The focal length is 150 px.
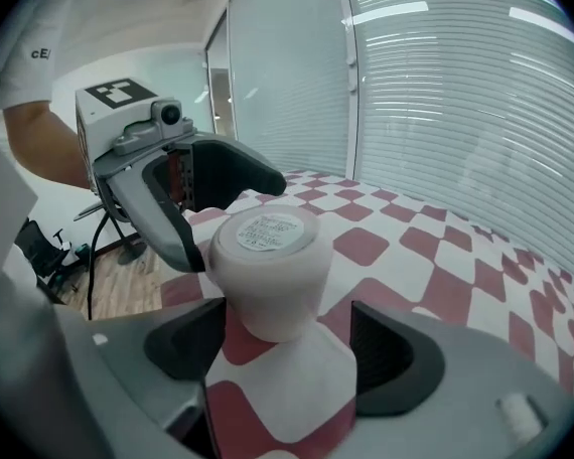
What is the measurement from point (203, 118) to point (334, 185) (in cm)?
220.0

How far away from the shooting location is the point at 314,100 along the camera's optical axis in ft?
1.694

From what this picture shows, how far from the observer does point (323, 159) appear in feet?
2.021

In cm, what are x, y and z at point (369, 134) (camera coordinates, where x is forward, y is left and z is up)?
(41.9, -27.0, 31.4)

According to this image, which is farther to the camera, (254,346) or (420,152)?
(420,152)

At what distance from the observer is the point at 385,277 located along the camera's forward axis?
0.161 meters

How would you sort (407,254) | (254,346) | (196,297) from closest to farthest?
1. (254,346)
2. (196,297)
3. (407,254)

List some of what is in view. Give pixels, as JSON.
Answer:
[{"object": "cup", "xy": [266, 263]}]

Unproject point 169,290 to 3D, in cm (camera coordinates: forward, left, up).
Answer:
(16.6, 15.5, -8.1)

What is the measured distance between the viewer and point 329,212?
0.310 m

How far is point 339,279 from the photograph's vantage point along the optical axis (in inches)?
6.62

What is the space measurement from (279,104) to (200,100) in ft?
5.642

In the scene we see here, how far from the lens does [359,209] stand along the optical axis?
1.029 ft

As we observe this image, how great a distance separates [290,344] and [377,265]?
142 mm

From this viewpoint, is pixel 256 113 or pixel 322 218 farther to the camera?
pixel 256 113

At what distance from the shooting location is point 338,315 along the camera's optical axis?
0.431 ft

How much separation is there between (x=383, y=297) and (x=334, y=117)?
0.614 meters

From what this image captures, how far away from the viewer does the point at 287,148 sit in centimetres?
77.5
